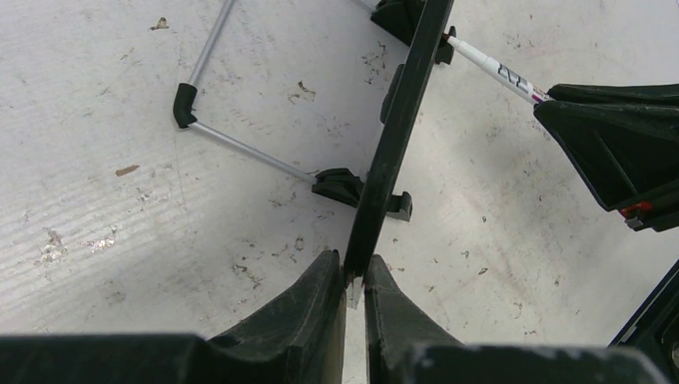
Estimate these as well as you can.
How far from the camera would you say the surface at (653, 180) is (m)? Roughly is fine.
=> 0.24m
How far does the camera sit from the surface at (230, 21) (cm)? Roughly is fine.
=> 29cm
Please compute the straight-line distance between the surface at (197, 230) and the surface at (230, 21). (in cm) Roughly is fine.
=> 14cm
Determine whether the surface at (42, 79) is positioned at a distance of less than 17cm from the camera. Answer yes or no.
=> no
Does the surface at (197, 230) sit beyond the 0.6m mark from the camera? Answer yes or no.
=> no
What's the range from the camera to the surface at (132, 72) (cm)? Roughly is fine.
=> 26cm
